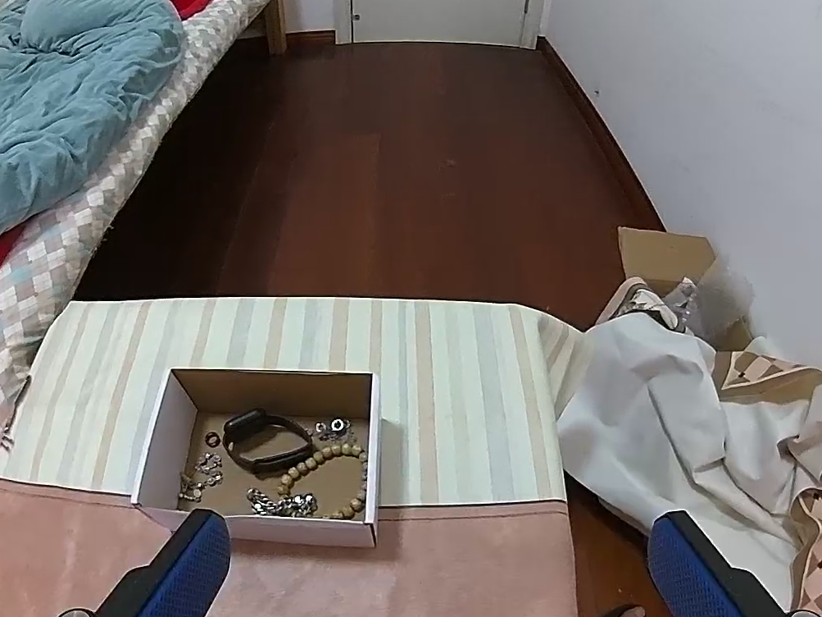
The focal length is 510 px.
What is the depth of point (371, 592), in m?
0.362
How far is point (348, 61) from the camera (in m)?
1.852
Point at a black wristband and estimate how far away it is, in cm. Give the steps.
Position in the image: (257, 421)
Edges: (255, 410), (279, 472)
Span in pixels = √((279 - 255)² + (472 - 410)²) = 66 px
Real span ≈ 5.6 cm
Depth = focal length · real span / span in pixels = 510 · 5.6 / 66 = 43.3 cm
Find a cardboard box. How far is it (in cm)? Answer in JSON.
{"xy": [197, 399], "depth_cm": 41.4}
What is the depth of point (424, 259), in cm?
118.4
